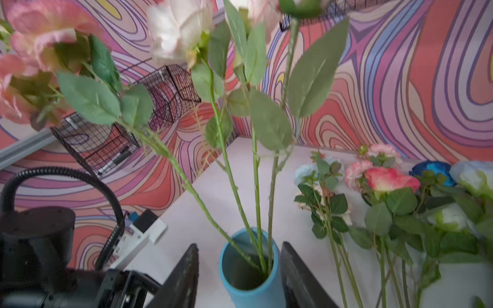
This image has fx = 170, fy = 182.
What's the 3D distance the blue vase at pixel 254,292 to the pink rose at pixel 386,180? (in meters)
0.366m
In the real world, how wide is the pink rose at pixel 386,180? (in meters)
0.044m
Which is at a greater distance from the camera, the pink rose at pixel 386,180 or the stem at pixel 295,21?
the pink rose
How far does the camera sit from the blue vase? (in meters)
0.172m
